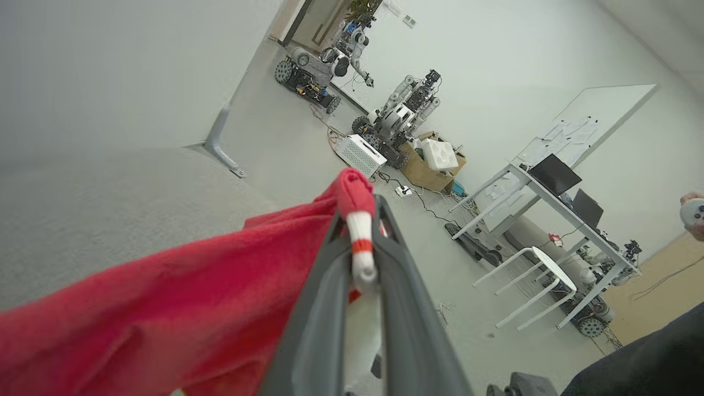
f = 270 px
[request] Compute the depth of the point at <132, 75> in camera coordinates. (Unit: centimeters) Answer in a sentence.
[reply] Relative to the camera, the point at <132, 75> sits at a depth of 58.8 cm.
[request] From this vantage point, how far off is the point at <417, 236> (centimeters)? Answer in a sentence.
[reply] The camera is separated from the point at <417, 236> by 217.4 cm.
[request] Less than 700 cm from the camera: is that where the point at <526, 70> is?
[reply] yes
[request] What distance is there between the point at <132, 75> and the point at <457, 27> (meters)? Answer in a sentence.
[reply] In the real scene, the point at <132, 75> and the point at <457, 27> are separated by 3.902 m, point to point.
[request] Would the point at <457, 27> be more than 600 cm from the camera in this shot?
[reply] no
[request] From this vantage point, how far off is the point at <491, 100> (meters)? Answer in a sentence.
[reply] Along the camera's viewing axis, the point at <491, 100> is 3.667 m out.
